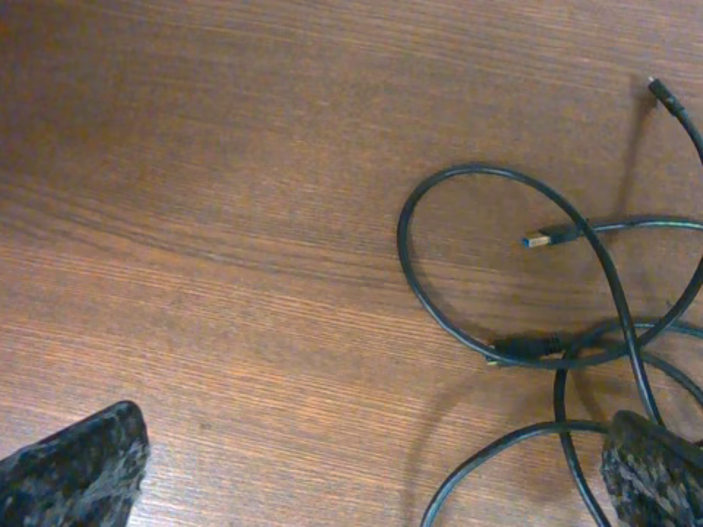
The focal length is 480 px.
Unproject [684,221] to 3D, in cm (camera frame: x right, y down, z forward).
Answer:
(20.9, -2.6, 28.3)

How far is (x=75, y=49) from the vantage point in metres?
0.35

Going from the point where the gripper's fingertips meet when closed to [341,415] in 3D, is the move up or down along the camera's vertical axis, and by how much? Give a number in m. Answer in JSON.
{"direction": "down", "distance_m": 0.055}

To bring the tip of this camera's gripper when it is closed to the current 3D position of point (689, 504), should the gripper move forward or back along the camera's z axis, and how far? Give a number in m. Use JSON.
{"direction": "back", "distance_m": 0.027}

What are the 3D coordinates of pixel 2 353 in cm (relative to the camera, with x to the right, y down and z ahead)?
(-21.4, 5.5, 30.5)

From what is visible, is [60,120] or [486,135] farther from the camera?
[60,120]

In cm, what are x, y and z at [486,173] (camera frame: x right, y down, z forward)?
(8.8, -5.9, 30.4)

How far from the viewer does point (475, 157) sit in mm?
307

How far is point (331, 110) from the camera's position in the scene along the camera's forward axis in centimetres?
32.4

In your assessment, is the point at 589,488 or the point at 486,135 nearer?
the point at 589,488

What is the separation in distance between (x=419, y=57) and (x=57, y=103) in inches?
9.97

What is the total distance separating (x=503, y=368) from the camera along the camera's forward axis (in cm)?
27.6

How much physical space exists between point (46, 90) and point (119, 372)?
20.7 centimetres

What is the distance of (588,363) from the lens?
0.26 meters

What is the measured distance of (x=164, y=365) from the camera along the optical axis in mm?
295

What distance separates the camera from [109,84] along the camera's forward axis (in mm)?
343

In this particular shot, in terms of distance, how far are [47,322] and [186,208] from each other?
11.0 centimetres

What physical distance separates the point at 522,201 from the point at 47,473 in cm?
28.3

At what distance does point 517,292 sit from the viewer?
0.936ft

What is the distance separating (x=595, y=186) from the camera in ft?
0.97

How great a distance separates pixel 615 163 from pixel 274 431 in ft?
0.89

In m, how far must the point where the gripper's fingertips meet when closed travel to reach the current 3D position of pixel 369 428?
0.19

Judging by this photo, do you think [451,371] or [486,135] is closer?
[451,371]

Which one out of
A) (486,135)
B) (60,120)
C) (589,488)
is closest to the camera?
(589,488)

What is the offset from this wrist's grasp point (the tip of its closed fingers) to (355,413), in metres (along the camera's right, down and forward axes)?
(-0.003, 0.054, 0.183)

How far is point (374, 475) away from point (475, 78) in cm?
26.3

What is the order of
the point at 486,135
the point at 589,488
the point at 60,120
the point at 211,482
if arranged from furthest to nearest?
1. the point at 60,120
2. the point at 486,135
3. the point at 211,482
4. the point at 589,488
